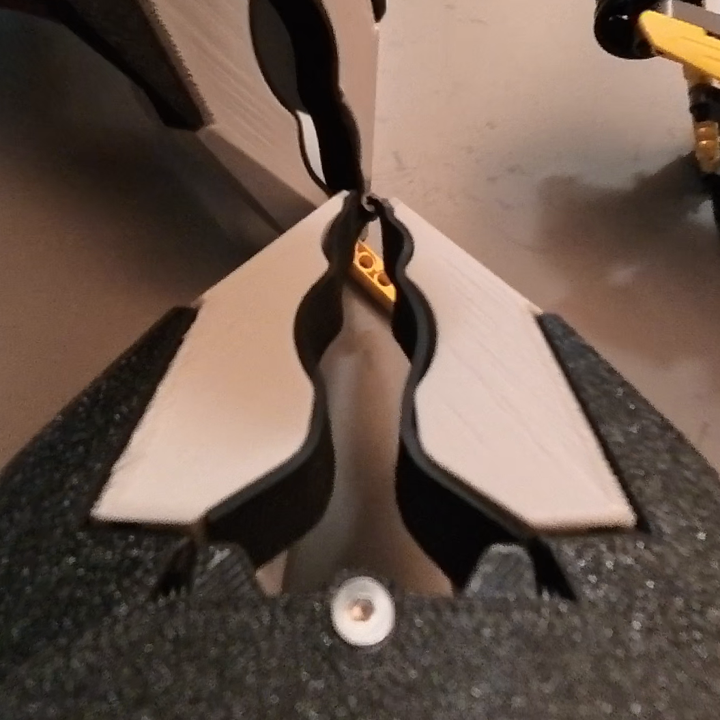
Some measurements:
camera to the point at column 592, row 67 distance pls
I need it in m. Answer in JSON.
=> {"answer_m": 0.221}
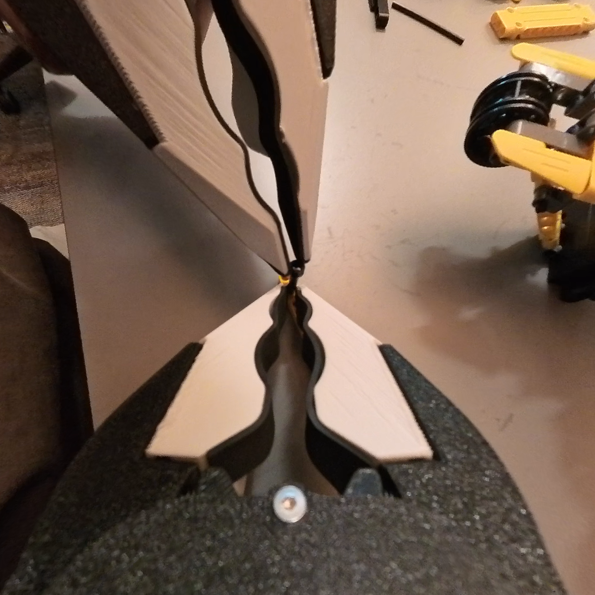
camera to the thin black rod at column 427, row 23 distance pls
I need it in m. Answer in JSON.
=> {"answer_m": 0.251}
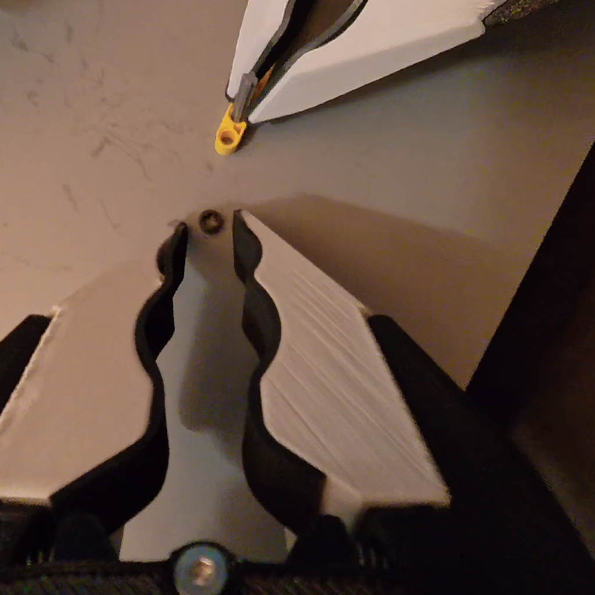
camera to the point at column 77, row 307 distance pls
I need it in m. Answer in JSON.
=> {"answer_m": 0.091}
